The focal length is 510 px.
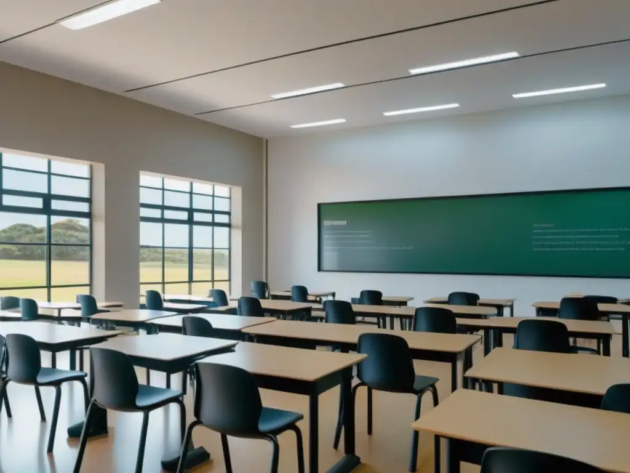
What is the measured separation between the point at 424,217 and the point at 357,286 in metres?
1.92

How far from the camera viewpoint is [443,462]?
3131 millimetres

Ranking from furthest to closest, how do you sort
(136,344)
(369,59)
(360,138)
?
(360,138) > (369,59) > (136,344)

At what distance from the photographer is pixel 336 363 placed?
2705 mm

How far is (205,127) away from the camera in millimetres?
9797

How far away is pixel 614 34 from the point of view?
5773mm

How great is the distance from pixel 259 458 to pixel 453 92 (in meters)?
6.45

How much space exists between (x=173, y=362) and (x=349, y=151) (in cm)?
786

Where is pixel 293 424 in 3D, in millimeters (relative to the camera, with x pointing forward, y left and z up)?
(2459, 102, -906)

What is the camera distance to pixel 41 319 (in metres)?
6.19

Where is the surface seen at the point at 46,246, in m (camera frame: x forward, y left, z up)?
(7.45, 3.92, -0.14)

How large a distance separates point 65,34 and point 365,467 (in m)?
5.49

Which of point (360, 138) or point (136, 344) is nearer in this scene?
point (136, 344)

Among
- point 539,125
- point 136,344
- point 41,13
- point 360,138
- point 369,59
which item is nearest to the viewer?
point 136,344

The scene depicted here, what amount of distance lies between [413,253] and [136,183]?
198 inches

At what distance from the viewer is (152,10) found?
513 cm

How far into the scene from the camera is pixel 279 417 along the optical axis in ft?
8.36

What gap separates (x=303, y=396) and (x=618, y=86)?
21.7 ft

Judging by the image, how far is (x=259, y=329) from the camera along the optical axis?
3.95 m

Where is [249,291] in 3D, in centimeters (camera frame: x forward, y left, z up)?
(1074, 138, -115)

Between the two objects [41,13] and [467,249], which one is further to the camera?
[467,249]

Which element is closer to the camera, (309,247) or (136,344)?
(136,344)

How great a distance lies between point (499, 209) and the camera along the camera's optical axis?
28.9 ft
